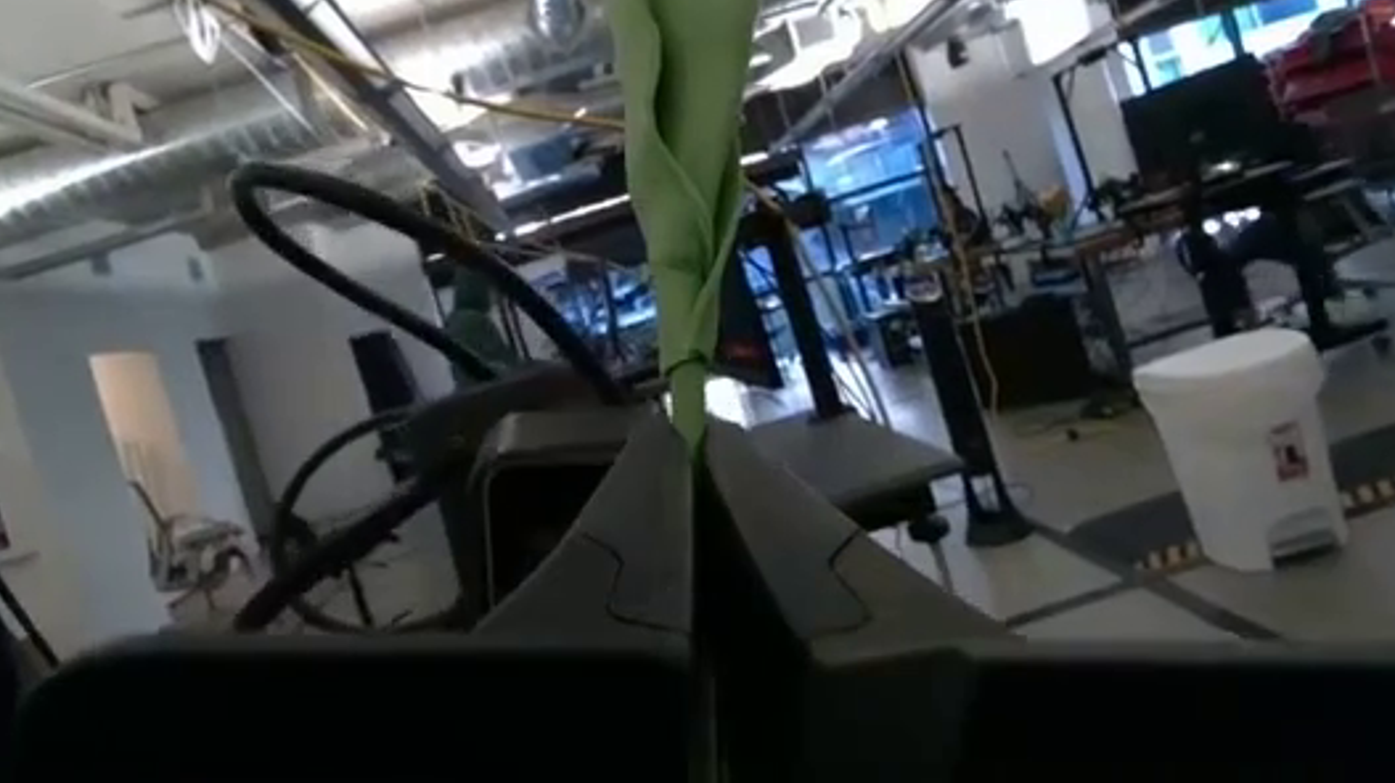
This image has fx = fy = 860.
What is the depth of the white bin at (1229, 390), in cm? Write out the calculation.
True size ≈ 64.9 cm
Edge pixels: (1216, 342), (1292, 554)
Size in pixels = √((1292 − 1216)² + (554 − 342)²) = 225 px
Depth = focal length × true size / size in pixels = 860 × 64.9 / 225 = 248.1 cm
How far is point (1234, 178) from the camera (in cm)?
403.5
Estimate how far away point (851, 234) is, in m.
5.365
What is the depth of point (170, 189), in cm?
501.5
